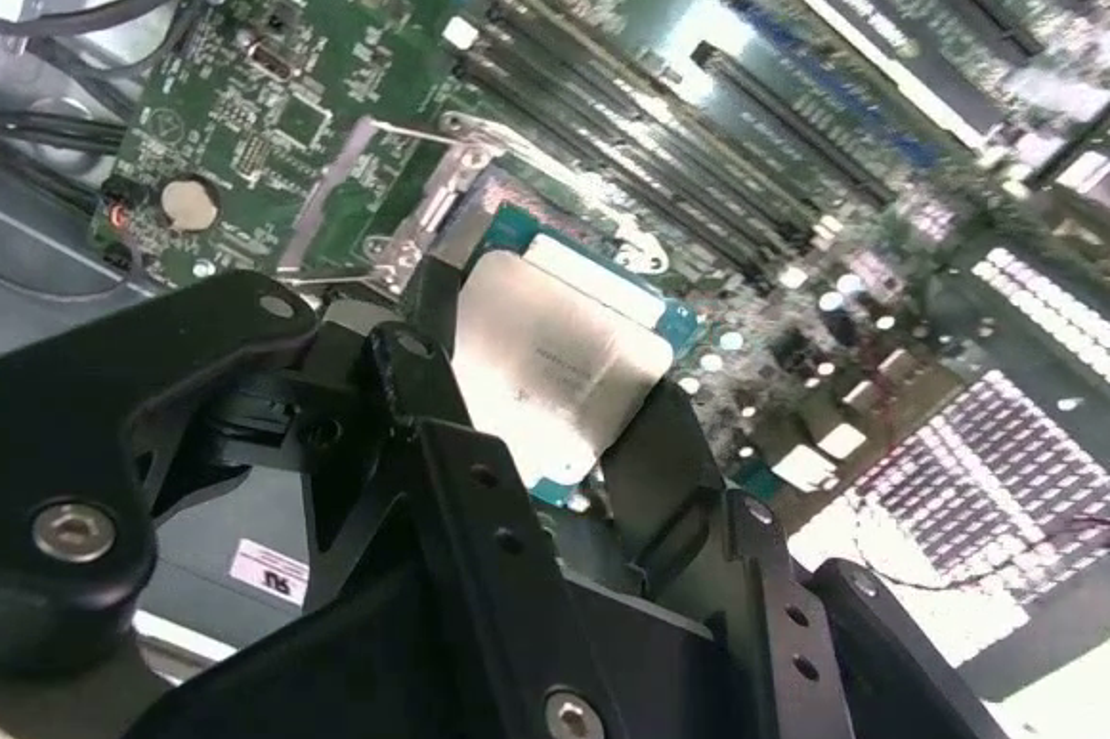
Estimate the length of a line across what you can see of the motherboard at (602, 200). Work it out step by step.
Physical size ≈ 29.5 cm
Edge pixels: (104, 200), (1015, 200)
Size in pixels = 1015 − 104 = 911 px
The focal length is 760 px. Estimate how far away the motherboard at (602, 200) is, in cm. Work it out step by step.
Distance = focal length × physical size / size in pixels = 760 × 29.5 / 911 = 24.6 cm
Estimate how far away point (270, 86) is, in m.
0.264
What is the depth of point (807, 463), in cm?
31.6
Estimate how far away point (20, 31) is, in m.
0.188
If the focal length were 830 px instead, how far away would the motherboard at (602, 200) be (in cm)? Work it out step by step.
Distance = focal length × physical size / size in pixels = 830 × 29.5 / 911 = 26.9 cm
